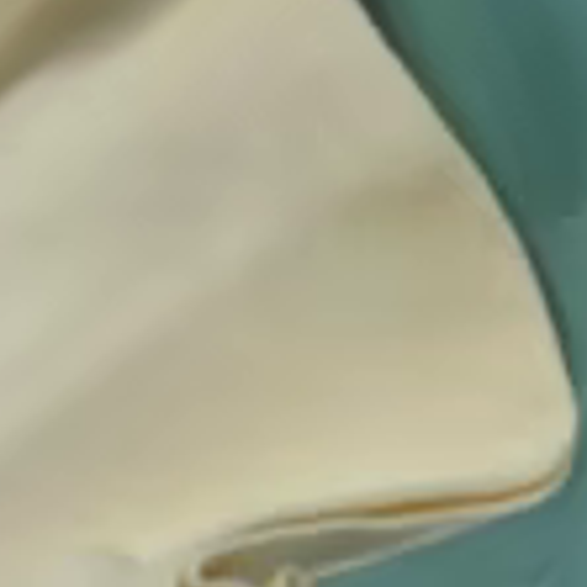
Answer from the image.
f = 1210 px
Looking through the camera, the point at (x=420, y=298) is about 18.5 centimetres away.
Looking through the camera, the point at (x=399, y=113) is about 17.5 centimetres away.
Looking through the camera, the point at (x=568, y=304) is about 17.7 centimetres away.
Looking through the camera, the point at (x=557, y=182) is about 17.1 centimetres away.
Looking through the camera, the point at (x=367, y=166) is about 17.9 centimetres away.
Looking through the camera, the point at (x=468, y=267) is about 18.1 centimetres away.
